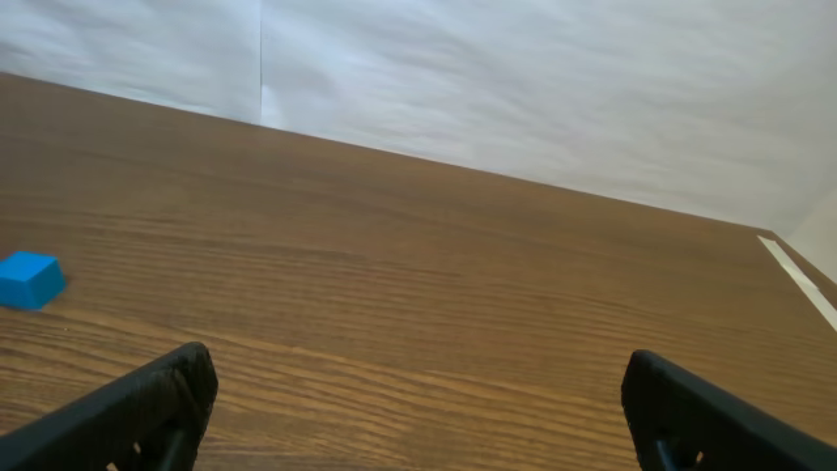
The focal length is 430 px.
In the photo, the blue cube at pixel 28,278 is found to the left of the gripper.
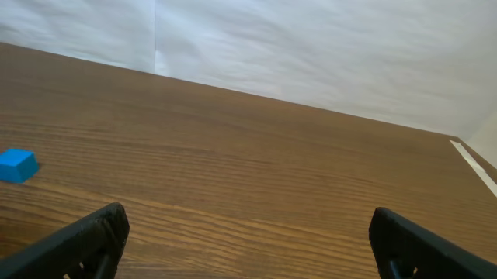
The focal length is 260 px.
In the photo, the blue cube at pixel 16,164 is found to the left of the gripper.
